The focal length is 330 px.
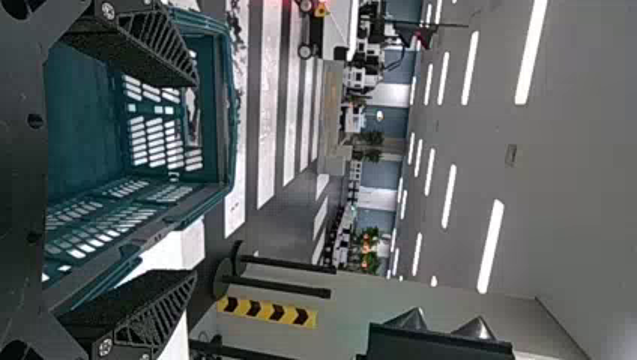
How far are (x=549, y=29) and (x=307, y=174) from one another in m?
3.846

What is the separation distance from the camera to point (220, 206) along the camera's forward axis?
244.2cm

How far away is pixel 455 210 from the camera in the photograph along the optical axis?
5.727 meters

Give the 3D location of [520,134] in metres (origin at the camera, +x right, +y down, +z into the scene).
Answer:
(2.224, -0.490, 3.566)

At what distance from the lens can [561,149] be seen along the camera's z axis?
9.085 feet

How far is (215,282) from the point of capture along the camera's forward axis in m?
2.446

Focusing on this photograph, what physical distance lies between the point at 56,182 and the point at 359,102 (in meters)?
9.558

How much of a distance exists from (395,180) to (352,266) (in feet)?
13.772

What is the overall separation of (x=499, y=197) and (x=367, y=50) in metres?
6.462

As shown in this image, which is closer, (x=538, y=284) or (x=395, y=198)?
(x=538, y=284)

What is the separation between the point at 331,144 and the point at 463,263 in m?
3.687

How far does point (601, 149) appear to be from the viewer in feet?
7.487

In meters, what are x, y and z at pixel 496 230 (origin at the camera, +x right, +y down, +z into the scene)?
(2.136, 0.624, 3.893)

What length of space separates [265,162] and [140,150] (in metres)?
2.961

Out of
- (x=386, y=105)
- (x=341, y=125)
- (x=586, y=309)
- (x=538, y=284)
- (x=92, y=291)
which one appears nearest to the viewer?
(x=92, y=291)

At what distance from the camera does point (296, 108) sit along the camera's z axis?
4.402m

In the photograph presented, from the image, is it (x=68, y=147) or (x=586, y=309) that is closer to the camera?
(x=68, y=147)

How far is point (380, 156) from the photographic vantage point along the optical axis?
12.942m

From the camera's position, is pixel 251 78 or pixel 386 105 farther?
pixel 386 105

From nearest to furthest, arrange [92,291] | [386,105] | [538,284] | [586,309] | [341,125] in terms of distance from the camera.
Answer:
[92,291]
[586,309]
[538,284]
[341,125]
[386,105]

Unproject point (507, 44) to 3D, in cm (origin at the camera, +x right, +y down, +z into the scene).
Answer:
(246.3, -176.3, 422.6)

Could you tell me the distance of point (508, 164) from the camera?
12.315 feet

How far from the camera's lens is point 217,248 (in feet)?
8.157
